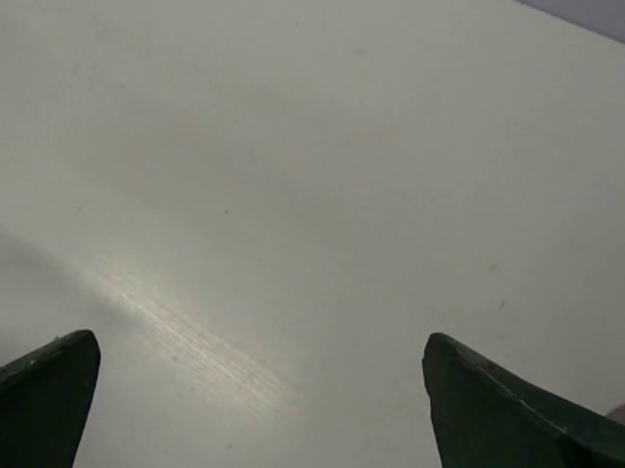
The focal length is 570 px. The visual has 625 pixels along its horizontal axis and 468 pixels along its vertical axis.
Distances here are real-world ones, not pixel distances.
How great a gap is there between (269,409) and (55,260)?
0.260 meters

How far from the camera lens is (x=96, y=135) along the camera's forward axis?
24.06 inches

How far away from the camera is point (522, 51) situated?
0.630 m

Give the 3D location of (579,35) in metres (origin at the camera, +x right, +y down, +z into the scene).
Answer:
(0.283, -0.211, 0.636)

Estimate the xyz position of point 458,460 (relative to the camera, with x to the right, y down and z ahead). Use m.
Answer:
(0.031, 0.048, 0.119)

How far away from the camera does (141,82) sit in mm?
638

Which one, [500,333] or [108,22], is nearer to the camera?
[500,333]

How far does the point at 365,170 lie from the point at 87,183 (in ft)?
0.940

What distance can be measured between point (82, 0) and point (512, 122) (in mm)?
522

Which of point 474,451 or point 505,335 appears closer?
point 474,451

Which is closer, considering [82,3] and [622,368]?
[622,368]

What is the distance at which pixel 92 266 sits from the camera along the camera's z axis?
54.7cm

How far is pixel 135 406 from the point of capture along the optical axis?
488 mm

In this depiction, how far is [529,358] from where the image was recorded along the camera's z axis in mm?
492

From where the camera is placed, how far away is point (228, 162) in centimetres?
58.8

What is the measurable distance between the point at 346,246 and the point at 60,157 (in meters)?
0.322

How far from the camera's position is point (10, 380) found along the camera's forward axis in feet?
0.332

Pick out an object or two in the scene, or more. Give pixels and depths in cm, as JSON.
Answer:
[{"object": "bin", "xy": [260, 349], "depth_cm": 50.5}]
